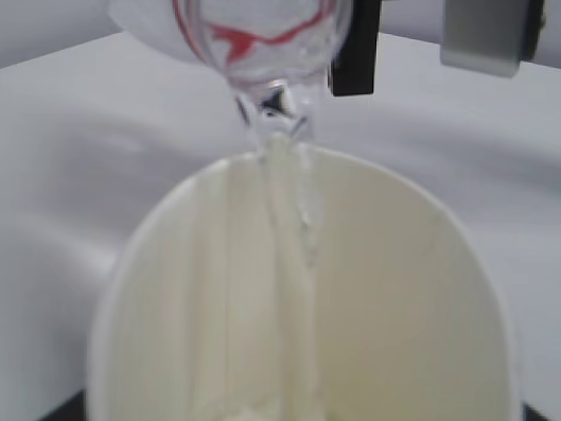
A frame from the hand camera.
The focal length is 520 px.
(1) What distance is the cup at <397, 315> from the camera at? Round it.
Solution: Approximately 12 cm.
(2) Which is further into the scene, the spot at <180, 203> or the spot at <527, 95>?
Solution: The spot at <527, 95>.
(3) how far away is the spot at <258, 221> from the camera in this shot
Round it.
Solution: Approximately 12 cm.
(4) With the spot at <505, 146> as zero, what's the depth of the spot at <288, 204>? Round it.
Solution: Approximately -25 cm.
